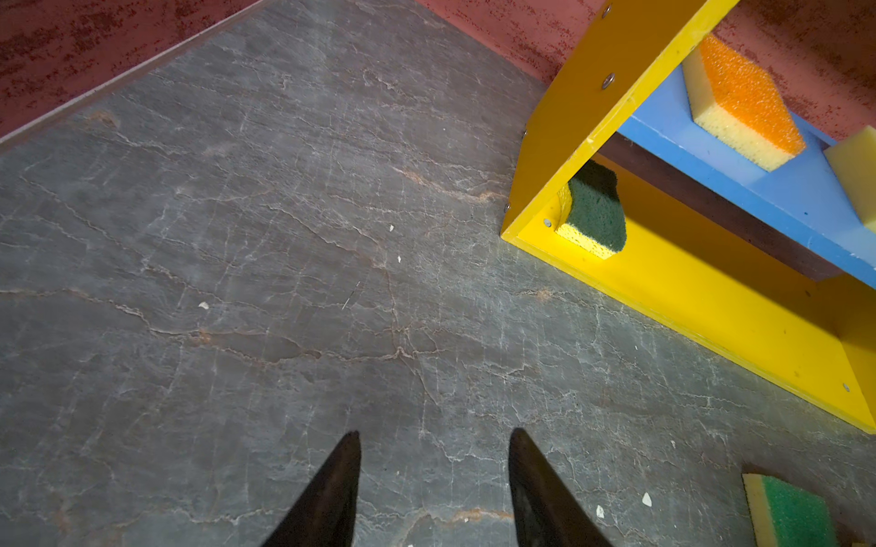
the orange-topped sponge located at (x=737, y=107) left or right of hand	right
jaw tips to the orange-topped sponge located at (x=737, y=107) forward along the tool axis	16.3 centimeters
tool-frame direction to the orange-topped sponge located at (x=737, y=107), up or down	up
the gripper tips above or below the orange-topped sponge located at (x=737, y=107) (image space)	below
